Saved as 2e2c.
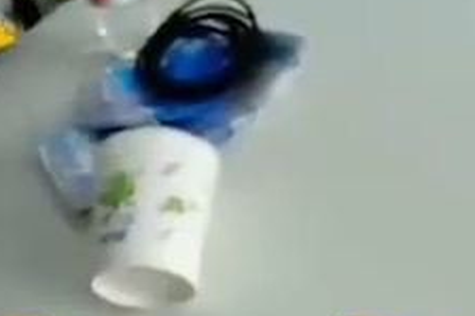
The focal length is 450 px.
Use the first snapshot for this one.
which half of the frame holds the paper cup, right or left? left
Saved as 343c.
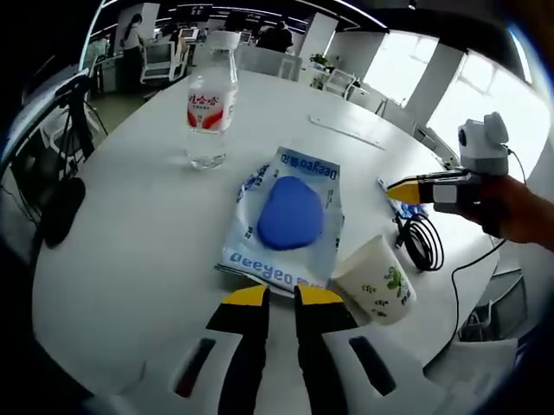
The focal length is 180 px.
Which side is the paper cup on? right
